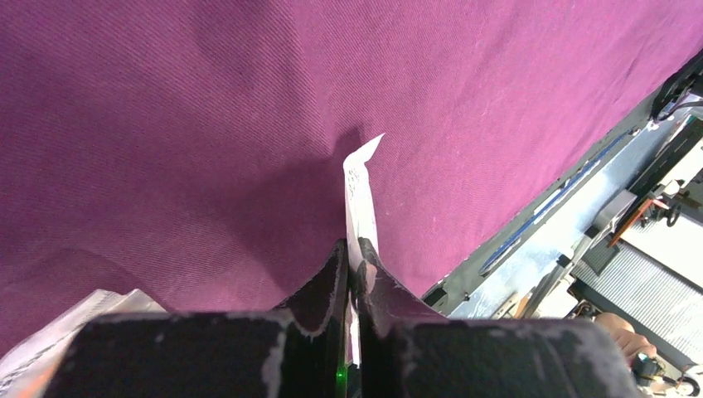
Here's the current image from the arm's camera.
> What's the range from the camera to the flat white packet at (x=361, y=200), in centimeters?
13.6 cm, roughly.
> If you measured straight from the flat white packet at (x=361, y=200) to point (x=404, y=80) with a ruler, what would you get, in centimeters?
The distance is about 4.8 cm.
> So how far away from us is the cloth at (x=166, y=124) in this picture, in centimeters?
Maybe 8.8 cm.
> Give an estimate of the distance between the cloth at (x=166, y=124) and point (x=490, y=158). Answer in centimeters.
Around 19.5 cm.
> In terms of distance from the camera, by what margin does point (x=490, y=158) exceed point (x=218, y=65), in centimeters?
Estimated 14.3 cm.
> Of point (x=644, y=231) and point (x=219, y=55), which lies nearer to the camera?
Point (x=219, y=55), I think.
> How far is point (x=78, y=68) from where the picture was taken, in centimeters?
About 7.1 cm from the camera.
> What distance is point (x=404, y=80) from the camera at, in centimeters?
I'd say 13.5 cm.
